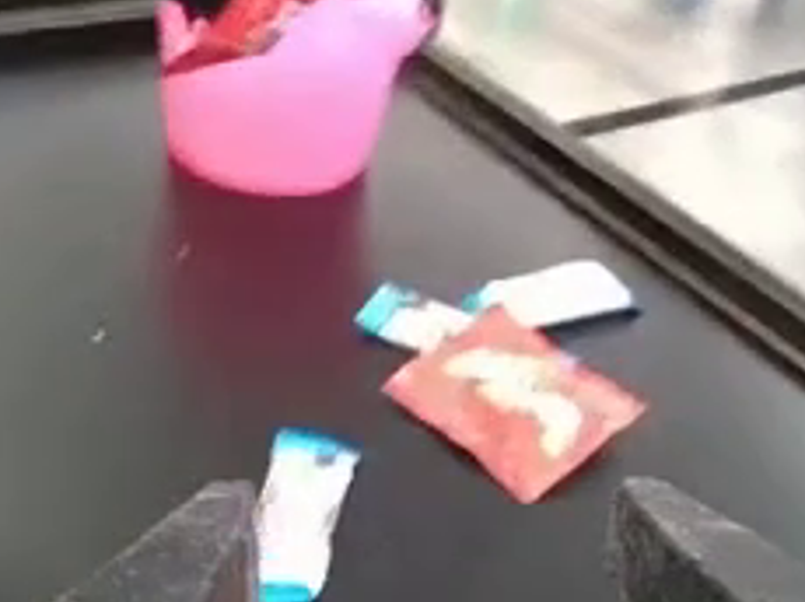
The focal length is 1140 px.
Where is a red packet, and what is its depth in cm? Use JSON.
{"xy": [495, 386], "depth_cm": 48.6}
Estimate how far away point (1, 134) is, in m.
0.617
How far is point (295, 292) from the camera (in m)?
0.541
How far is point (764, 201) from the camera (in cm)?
258.8
